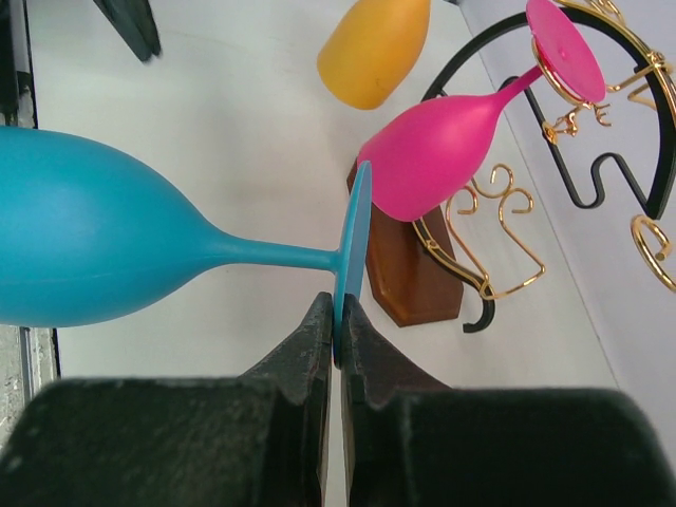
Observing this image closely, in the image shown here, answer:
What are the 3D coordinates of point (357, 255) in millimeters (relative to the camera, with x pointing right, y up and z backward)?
(6, -1, -162)

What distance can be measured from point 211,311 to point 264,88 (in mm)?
272

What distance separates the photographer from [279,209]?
17.04 inches

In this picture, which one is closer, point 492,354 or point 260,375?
point 260,375

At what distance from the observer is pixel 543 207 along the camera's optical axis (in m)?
0.721

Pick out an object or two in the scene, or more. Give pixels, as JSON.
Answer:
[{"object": "blue wine glass", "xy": [95, 243]}]

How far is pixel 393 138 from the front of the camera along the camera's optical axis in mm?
323

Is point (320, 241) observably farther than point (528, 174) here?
No

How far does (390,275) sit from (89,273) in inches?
14.01

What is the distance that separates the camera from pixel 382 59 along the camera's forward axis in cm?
35.5

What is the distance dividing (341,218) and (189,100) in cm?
20.2

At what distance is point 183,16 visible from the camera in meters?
0.456

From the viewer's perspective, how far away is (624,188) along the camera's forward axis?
0.639 metres

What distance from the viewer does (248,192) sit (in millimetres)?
421

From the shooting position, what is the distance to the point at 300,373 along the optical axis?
0.079m

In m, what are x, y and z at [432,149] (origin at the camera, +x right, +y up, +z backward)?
(0.066, 0.076, -0.300)

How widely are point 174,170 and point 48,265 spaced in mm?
276

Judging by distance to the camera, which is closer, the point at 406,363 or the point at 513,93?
the point at 406,363
